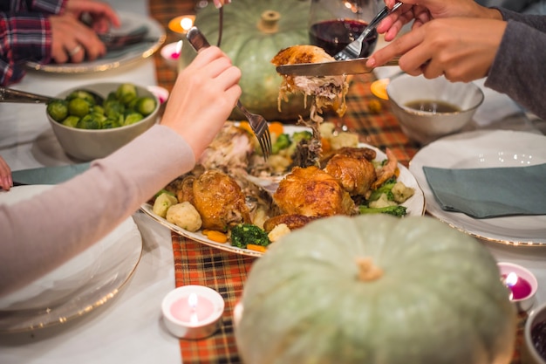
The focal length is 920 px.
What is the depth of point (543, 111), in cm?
114.8
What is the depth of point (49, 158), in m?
1.36
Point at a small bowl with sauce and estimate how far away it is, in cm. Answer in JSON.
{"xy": [433, 106], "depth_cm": 143.6}
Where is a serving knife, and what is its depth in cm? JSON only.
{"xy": [330, 67], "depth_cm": 116.0}
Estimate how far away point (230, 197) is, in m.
1.16
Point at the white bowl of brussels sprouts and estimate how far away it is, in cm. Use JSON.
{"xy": [101, 118], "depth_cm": 133.7}
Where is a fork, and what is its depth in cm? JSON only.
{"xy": [250, 117], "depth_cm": 121.7}
